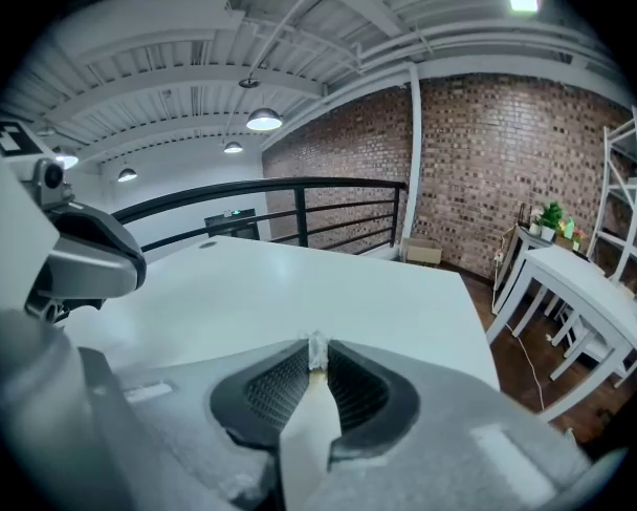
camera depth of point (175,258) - 408 mm
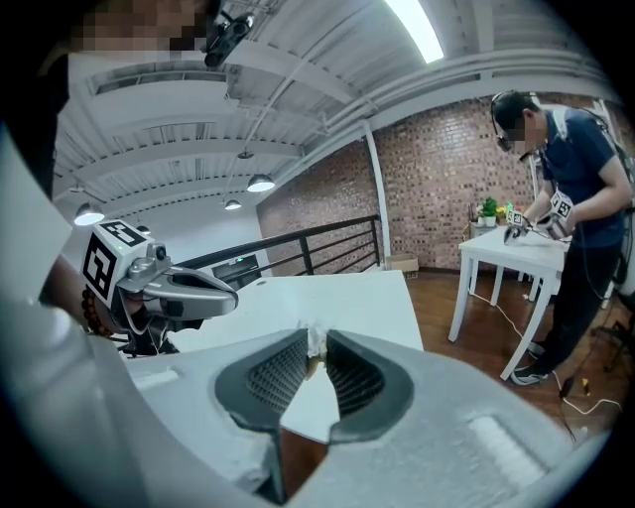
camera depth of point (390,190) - 2187 mm
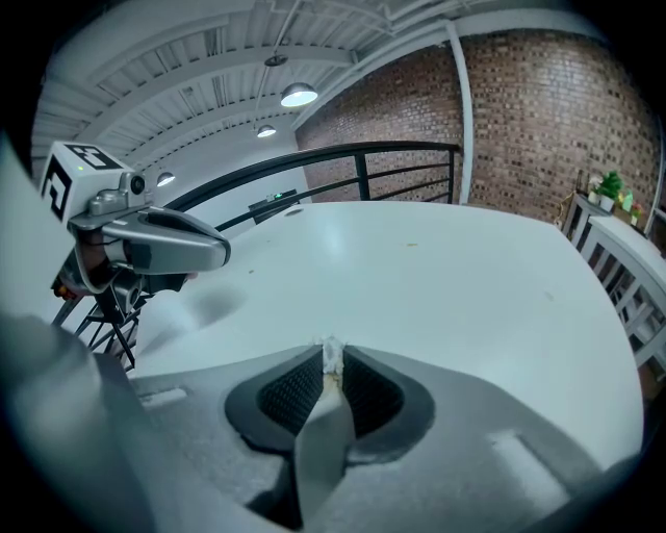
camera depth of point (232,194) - 4608 mm
